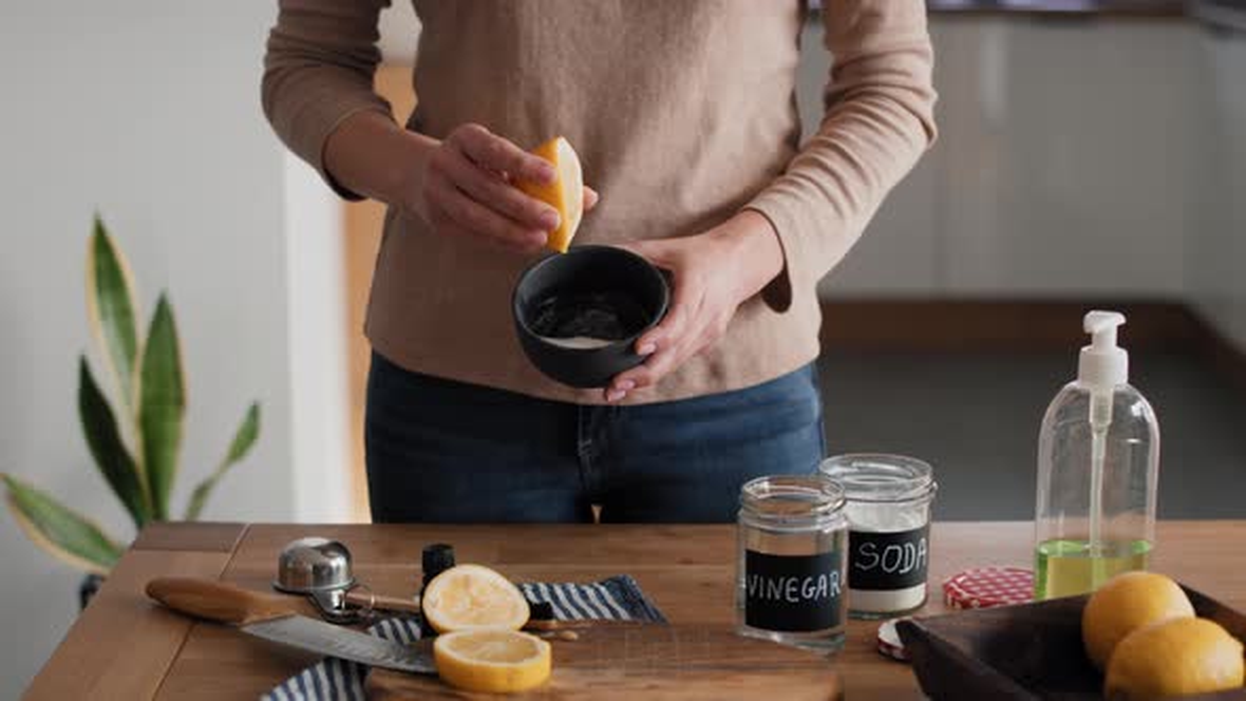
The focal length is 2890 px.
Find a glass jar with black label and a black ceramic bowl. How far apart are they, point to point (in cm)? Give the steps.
Glass jar with black label: at (793, 562), depth ≈ 186.8 cm
Black ceramic bowl: at (590, 300), depth ≈ 200.9 cm
Difference across the image ≈ 21.7 cm
Depth difference = 200.9 - 186.8 = 14.1 cm
Straight-line distance = √(difference across the image² + depth difference²) = √(21.7² + 14.1²) = 25.9 cm
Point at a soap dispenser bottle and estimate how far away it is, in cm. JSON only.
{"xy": [1095, 471], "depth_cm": 195.0}
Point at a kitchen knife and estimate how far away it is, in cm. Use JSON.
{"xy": [284, 623], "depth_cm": 192.4}
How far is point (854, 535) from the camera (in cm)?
194.9
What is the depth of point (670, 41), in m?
2.192
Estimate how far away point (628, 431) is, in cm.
220.1
